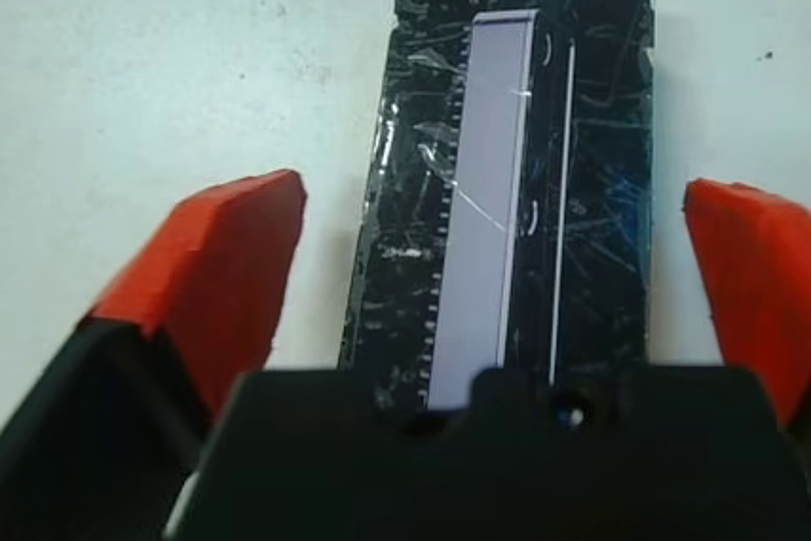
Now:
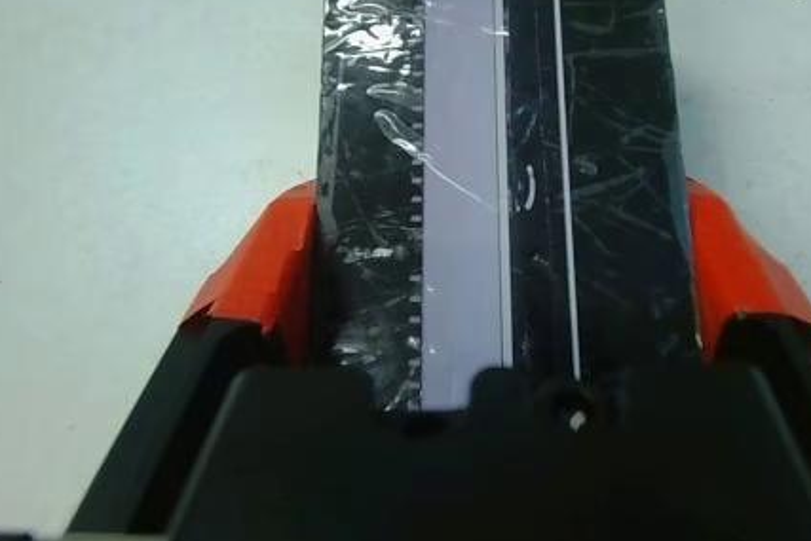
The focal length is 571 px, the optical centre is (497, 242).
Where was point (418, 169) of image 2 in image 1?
moved
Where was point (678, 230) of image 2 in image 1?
on the gripper
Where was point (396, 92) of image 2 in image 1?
moved
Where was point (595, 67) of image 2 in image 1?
moved
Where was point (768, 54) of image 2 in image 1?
out of view
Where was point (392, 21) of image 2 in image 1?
moved
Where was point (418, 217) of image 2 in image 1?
moved
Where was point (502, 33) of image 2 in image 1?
moved
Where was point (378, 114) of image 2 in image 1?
moved
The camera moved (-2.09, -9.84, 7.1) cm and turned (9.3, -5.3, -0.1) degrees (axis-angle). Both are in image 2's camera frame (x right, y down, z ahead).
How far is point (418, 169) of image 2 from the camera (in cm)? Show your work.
Same point in image 1: it moved, so can't triangulate
Depth ~ 10.0 cm
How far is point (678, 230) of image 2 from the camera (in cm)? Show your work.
Same point in image 1: it moves with the camera, so can't triangulate
Depth ~ 9.2 cm
